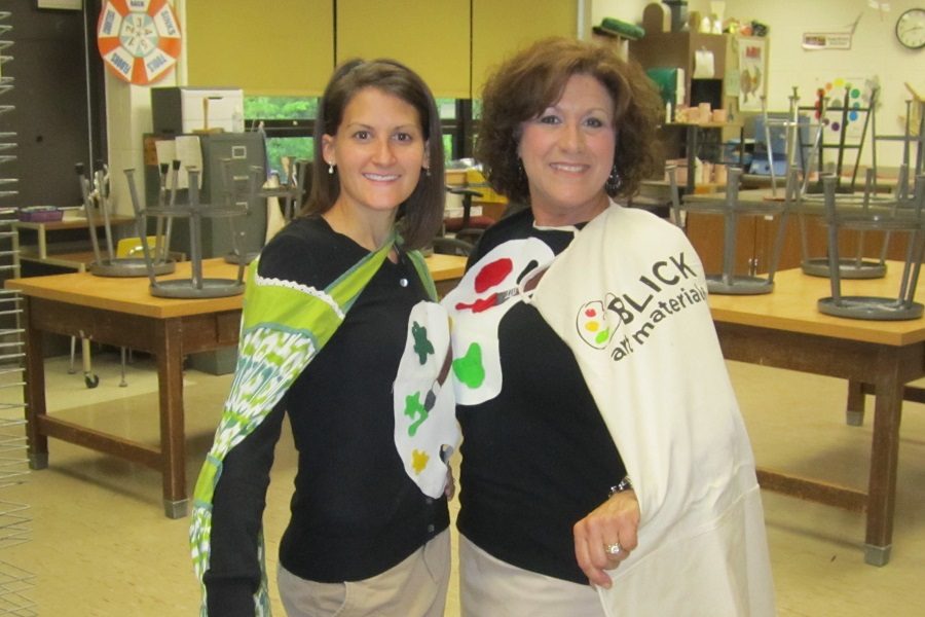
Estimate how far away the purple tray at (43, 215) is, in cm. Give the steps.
Edge pixels: (17, 214), (63, 214)
True size ≈ 22.4 cm
Size in pixels = 63 − 17 = 46 px
Focal length ≈ 1140 px
Depth = focal length × true size / size in pixels = 1140 × 22.4 / 46 = 555.1 cm
